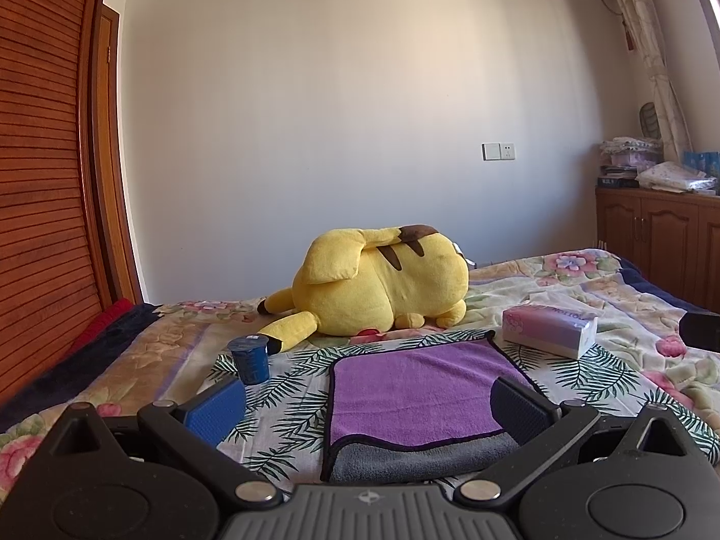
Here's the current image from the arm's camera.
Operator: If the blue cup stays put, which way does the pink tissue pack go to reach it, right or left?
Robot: left
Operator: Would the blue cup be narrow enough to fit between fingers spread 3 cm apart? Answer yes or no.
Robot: no
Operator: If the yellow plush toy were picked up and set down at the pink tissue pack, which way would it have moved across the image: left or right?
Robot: right
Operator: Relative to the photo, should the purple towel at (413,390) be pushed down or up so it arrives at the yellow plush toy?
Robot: up
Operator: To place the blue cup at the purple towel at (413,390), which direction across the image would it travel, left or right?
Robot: right
